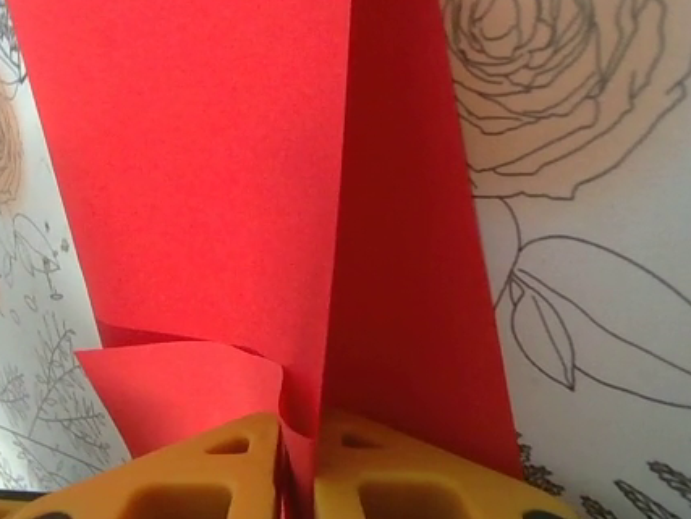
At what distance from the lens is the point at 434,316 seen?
0.260 feet

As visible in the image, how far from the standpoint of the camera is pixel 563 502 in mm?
70

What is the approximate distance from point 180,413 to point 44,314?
2.54 inches

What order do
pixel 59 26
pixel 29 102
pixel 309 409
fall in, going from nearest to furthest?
pixel 309 409, pixel 59 26, pixel 29 102

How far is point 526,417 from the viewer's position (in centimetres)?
7.7

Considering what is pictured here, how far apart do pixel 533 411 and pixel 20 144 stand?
135mm

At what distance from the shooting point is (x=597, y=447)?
7.2cm

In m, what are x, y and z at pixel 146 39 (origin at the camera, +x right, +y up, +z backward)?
(-0.033, 0.037, -0.102)

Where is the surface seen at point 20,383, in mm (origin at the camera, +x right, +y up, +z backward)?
(-102, -39, -194)

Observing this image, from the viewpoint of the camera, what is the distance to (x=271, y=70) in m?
0.086

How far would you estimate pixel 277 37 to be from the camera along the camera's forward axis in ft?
0.274

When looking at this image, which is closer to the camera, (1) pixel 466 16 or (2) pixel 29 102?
(1) pixel 466 16

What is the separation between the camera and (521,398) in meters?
0.077

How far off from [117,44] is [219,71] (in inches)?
1.10

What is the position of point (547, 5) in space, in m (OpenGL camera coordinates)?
(0.020, 0.025, -0.062)

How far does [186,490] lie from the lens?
7.3 cm

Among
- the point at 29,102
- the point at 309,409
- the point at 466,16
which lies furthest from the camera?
the point at 29,102

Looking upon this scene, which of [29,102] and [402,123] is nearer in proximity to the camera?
[402,123]

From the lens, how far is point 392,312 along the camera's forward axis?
3.25 inches

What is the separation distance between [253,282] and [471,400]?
0.040 meters

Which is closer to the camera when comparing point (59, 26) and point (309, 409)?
point (309, 409)

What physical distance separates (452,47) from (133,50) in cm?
6.1

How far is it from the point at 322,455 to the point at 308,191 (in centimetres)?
3.4
